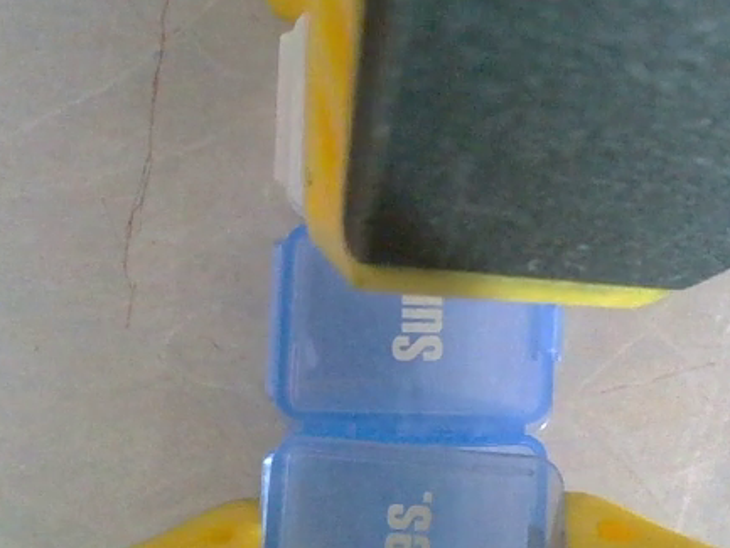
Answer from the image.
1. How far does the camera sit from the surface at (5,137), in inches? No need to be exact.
I'd say 4 inches.
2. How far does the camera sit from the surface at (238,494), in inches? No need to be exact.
I'd say 4 inches.
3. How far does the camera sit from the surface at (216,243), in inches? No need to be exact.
I'd say 4 inches.
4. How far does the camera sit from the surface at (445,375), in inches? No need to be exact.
I'd say 4 inches.
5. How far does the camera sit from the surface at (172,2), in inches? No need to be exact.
I'd say 4 inches.
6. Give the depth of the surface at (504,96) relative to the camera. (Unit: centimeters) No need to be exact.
Its depth is about 3 centimeters.
